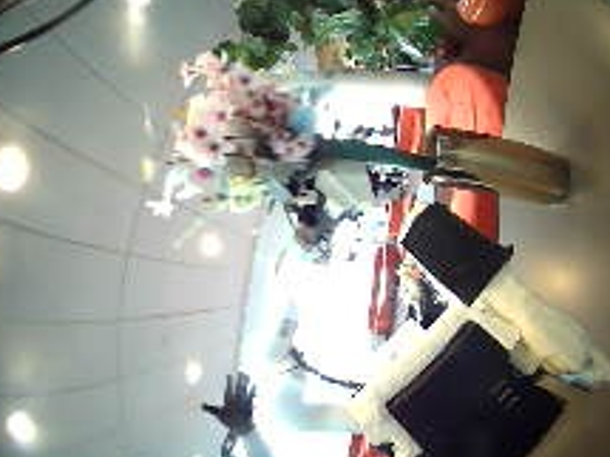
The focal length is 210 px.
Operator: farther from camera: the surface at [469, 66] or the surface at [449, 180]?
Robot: surface at [469, 66]
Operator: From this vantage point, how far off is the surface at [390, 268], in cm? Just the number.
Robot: 464
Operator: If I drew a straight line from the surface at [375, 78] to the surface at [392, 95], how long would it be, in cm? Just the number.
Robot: 32
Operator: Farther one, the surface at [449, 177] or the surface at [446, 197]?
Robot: surface at [446, 197]
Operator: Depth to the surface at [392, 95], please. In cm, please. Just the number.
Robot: 245
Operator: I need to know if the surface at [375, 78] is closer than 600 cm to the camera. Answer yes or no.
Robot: yes
